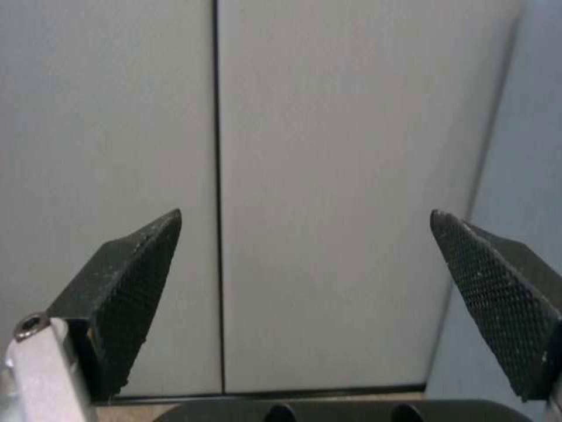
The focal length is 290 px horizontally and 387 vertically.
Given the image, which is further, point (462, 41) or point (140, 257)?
point (462, 41)

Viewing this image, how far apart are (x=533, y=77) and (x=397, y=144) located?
16.6 cm

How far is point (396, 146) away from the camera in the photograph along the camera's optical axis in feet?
1.447

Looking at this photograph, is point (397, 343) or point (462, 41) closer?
point (462, 41)

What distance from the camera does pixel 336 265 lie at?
1.649ft

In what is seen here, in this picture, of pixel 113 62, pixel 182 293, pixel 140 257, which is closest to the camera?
pixel 140 257

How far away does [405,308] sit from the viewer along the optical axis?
1.818 feet

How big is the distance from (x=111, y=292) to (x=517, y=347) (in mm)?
109

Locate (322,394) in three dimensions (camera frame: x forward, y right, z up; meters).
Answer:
(0.598, 0.085, -0.293)

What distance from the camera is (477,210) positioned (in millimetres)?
415

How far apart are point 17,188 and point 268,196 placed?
355mm

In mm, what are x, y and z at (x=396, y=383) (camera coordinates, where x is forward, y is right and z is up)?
(622, 250, -287)

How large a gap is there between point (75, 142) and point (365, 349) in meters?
0.567

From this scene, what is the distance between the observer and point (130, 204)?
42.3 centimetres

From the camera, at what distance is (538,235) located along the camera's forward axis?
0.328 metres

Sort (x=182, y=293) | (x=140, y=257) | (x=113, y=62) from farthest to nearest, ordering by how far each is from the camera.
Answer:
(x=182, y=293) > (x=113, y=62) > (x=140, y=257)

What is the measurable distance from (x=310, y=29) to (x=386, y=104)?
138 mm

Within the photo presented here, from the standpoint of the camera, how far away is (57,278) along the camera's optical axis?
448 mm

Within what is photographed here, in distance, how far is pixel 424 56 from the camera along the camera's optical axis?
0.401m

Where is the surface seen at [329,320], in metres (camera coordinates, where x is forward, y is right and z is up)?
(0.543, 0.090, -0.160)

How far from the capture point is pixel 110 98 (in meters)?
0.373

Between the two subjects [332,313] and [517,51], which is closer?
[517,51]

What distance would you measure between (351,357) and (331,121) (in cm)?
37.3
